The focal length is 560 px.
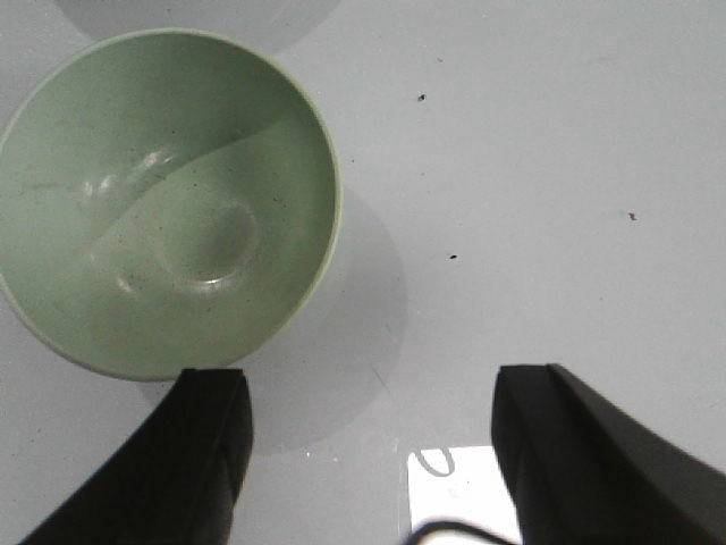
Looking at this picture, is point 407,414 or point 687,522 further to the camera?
point 407,414

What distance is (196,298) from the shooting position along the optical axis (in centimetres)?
26.8

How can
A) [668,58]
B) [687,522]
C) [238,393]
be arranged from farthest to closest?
1. [668,58]
2. [238,393]
3. [687,522]

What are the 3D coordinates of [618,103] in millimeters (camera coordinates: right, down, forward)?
(130, -78, 283)

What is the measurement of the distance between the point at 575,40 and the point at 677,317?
0.15 meters

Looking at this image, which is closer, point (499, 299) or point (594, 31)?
point (499, 299)

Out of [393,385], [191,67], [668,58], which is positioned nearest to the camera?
[191,67]

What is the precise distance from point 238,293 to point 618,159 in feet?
0.65

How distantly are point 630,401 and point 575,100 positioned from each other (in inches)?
5.83

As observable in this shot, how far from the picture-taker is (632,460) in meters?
0.08

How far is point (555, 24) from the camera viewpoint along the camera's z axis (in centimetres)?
29.0

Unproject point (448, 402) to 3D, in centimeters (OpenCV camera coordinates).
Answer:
(4.2, 6.7, 26.1)

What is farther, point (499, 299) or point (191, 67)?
point (499, 299)

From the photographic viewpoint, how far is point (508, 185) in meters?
0.28

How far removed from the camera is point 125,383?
0.861ft

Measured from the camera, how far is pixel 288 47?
28.7 centimetres

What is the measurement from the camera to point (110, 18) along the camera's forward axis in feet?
0.95

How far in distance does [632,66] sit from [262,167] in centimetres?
19.3

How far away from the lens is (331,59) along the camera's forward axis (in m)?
0.29

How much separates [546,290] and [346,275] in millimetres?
96

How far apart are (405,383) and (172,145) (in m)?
0.16

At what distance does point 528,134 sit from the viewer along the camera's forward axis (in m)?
0.28

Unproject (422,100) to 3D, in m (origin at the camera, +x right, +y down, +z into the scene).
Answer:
(0.032, -0.080, 0.281)
